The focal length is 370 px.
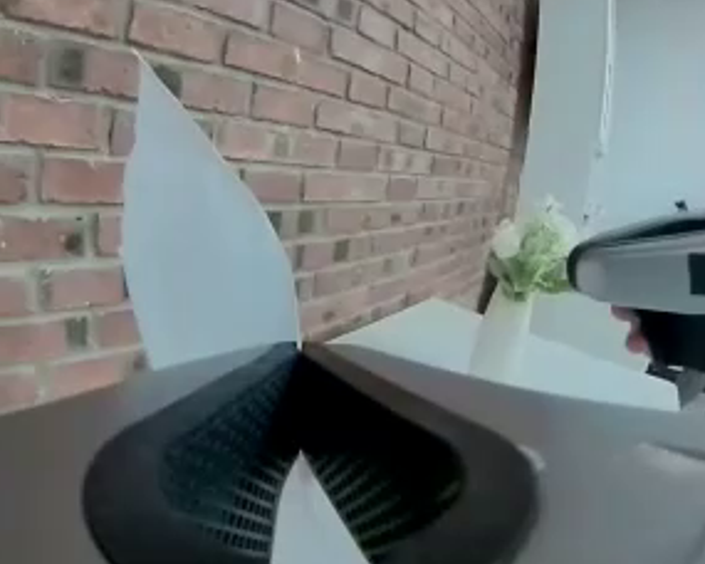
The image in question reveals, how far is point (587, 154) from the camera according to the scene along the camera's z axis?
3.811ft

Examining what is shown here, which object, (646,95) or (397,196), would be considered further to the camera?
(646,95)

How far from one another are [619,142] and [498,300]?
197.8cm

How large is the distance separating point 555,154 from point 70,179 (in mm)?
1426

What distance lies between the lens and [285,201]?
0.541m

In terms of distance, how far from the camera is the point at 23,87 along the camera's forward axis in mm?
228

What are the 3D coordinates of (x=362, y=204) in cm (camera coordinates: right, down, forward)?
(2.0, -14.5, 69.7)

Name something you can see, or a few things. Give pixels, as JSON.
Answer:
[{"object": "paper", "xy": [201, 246]}]

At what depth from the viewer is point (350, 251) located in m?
0.716

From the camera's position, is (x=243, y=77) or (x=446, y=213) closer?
(x=243, y=77)

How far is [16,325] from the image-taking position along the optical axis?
31.1 cm

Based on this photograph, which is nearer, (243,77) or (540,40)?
(243,77)

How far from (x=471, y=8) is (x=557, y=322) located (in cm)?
116.4

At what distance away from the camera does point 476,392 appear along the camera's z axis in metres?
0.084

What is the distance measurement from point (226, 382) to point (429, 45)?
835mm

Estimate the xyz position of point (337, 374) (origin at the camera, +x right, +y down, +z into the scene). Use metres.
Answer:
(-0.004, 0.024, 0.098)

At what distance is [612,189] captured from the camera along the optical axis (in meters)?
1.928

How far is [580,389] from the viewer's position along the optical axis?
2.272ft
